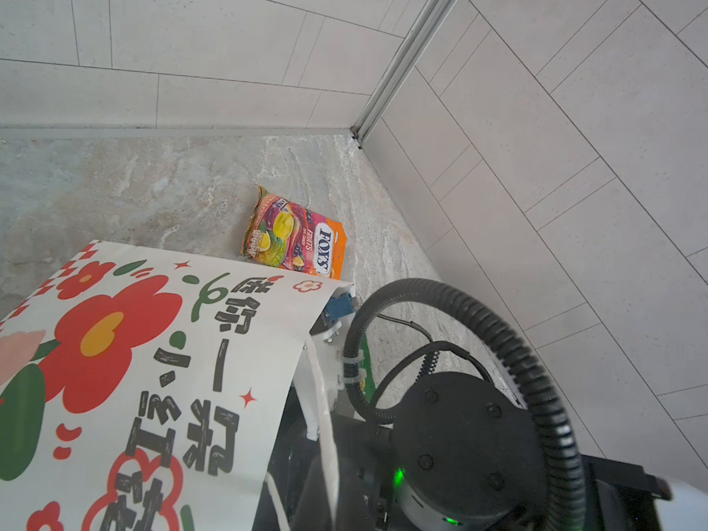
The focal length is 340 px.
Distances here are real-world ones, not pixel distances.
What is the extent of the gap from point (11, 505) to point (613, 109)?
72.9 cm

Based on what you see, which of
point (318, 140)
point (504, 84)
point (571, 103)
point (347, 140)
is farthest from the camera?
point (347, 140)

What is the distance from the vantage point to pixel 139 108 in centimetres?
51.2

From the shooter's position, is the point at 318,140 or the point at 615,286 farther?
the point at 318,140

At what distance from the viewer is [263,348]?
0.572 feet

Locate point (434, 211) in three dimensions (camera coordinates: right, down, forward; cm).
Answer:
(17.4, -11.0, 77.6)

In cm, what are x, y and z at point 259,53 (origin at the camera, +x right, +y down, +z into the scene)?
(-15.7, -32.3, 55.4)

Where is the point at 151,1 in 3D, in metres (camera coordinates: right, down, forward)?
(-0.255, -0.309, 0.417)

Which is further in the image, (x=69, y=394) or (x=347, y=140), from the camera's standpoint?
(x=347, y=140)

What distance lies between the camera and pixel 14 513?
0.432 feet

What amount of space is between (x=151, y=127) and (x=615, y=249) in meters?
0.770

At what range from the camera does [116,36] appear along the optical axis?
1.393 ft

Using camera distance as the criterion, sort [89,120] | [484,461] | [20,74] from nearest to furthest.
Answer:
[484,461] → [20,74] → [89,120]

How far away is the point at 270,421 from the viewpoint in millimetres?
158

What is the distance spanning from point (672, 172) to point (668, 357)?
10.08 inches

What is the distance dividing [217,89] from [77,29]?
0.638 feet

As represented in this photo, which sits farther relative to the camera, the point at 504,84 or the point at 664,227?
the point at 504,84

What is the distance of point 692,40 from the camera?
469mm

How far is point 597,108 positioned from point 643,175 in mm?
114

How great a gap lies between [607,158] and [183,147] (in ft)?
2.168

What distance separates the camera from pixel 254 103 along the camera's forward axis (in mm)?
623

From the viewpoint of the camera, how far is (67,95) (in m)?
0.442

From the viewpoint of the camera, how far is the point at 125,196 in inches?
17.51
